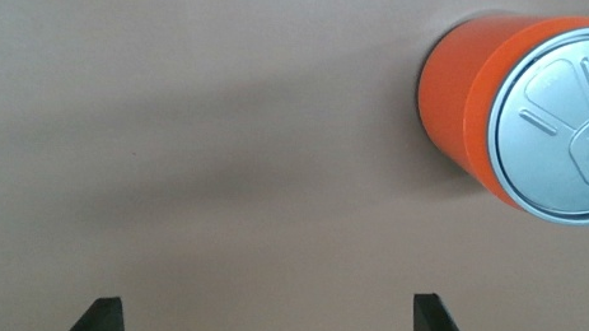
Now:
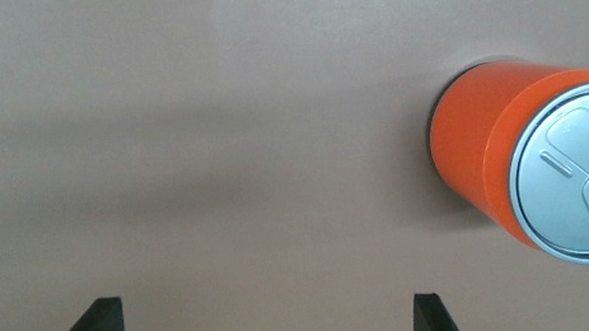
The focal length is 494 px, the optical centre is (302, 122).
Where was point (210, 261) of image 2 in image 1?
[206, 244]
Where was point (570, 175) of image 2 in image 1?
[554, 132]
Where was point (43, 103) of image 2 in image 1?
[25, 99]
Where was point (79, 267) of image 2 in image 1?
[79, 258]
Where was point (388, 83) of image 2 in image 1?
[370, 49]
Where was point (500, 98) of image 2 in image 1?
[479, 56]
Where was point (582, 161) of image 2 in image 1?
[566, 116]
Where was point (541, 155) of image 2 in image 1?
[520, 114]
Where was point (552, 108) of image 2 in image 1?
[530, 62]
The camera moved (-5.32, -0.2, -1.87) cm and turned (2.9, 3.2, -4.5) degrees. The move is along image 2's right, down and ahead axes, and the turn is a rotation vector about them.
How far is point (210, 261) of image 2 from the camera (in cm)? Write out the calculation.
In image 1: (206, 244)
Lens distortion: small
With the camera's turn undone = (206, 244) rotated by (-2.9, -3.2, 4.5) degrees = (165, 263)
Parallax in x = 165 - 210 = -45 px
Pixels from centre = 165 - 302 = -137 px
Depth = (focal length × move right - pixels from centre × move ahead) / parallax = (494 × (-5.32) - (-137) × (-1.87)) / (-45) = (-2628.08 - 256.19) / (-45) = -2884.27 / (-45) = 64.1 cm
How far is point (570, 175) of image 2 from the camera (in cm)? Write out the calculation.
In image 1: (554, 132)
Lens distortion: small
With the camera's turn undone = (554, 132) rotated by (-2.9, -3.2, 4.5) degrees = (518, 175)
Parallax in x = 518 - 570 = -52 px
Pixels from centre = 518 - 302 = 216 px
Depth = (focal length × move right - pixels from centre × move ahead) / parallax = (494 × (-5.32) - 216 × (-1.87)) / (-52) = (-2628.08 - (-403.92)) / (-52) = -2224.16 / (-52) = 42.8 cm
